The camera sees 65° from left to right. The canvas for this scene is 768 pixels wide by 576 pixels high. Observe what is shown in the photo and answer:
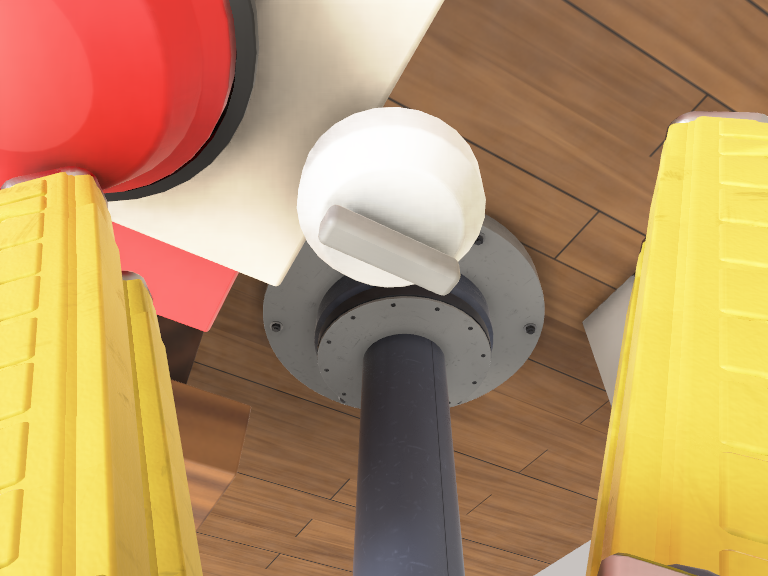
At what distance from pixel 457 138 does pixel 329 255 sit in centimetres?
4.3

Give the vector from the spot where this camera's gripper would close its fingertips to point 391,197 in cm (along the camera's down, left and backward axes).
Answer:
(-0.5, -0.2, 0.5)

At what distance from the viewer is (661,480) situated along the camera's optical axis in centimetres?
6.5

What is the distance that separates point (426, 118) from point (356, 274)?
0.140 feet

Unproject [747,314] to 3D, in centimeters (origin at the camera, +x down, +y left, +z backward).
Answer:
(0.4, -4.8, -8.1)

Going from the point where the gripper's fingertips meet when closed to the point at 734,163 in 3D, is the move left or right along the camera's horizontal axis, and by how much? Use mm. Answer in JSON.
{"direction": "right", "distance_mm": 63}

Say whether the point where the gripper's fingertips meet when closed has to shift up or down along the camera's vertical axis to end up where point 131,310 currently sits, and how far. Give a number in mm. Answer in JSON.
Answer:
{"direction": "down", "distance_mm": 22}

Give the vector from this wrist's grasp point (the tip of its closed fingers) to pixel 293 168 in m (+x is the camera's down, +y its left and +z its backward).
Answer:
(-0.018, 0.025, -0.029)

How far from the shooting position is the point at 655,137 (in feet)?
3.158

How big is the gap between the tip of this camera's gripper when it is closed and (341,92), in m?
0.039

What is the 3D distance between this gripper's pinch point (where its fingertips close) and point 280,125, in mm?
44

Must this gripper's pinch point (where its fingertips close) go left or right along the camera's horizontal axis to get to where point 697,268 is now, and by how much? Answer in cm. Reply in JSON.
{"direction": "right", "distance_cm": 4.6}

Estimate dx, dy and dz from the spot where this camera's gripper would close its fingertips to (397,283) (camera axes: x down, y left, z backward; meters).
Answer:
(0.015, -0.004, -0.013)

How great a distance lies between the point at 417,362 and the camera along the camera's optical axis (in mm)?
1008

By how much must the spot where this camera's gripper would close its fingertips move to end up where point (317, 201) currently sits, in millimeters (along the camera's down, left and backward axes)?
(-4, 15, 1)

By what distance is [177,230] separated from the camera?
0.189 metres

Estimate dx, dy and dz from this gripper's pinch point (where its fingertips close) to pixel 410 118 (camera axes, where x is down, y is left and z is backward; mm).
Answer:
(-24, -7, 3)

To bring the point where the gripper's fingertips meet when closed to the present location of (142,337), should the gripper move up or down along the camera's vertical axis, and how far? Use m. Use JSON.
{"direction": "down", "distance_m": 0.027}

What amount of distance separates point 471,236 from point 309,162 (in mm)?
44

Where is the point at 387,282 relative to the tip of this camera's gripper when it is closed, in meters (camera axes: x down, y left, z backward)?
(0.015, -0.001, -0.013)
